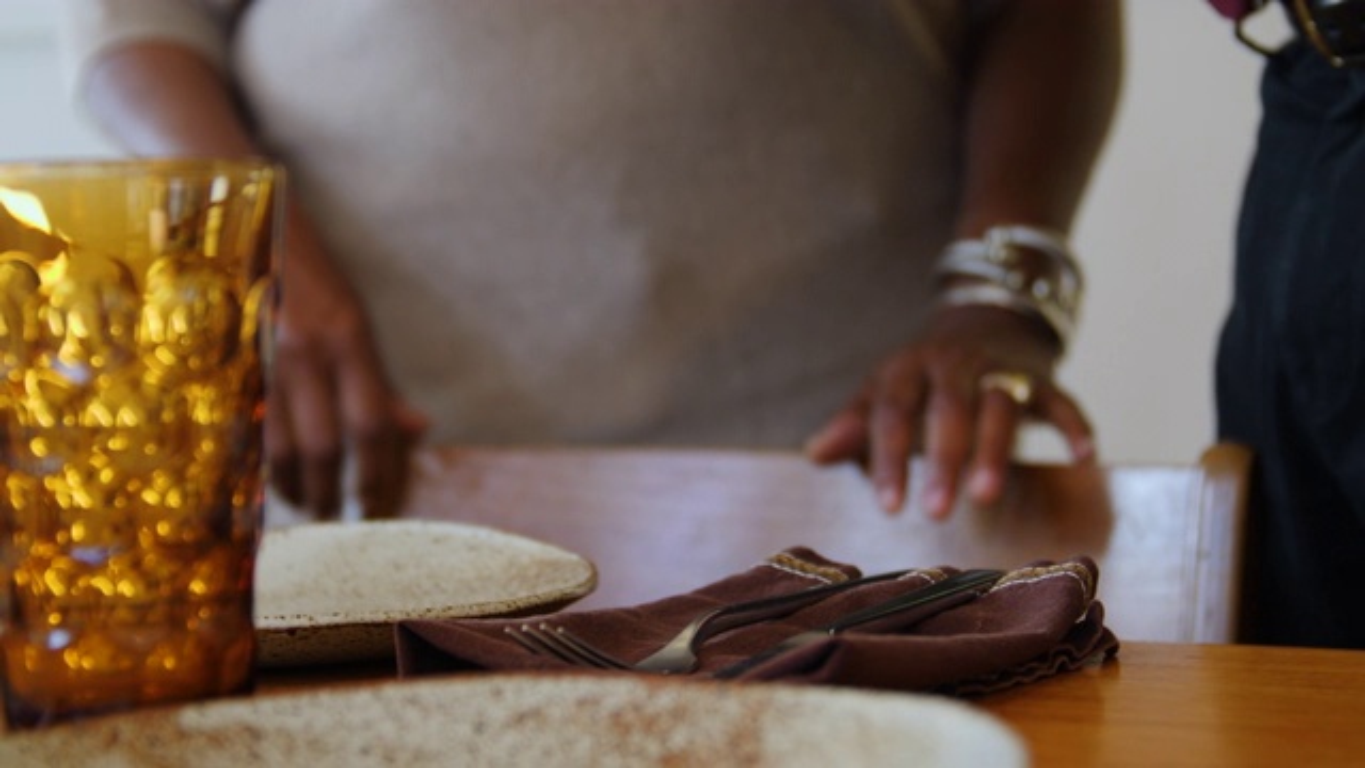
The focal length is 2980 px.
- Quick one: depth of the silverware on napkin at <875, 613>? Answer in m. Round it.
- Roughly 0.87 m
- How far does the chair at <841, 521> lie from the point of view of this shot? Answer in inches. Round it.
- Roughly 48 in
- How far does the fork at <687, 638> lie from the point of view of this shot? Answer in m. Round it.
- Roughly 0.86 m
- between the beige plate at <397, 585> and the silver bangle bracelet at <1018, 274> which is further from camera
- The silver bangle bracelet
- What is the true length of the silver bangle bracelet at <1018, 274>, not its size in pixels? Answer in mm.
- Roughly 74 mm
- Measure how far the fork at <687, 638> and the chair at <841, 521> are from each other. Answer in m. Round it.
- Roughly 0.37 m
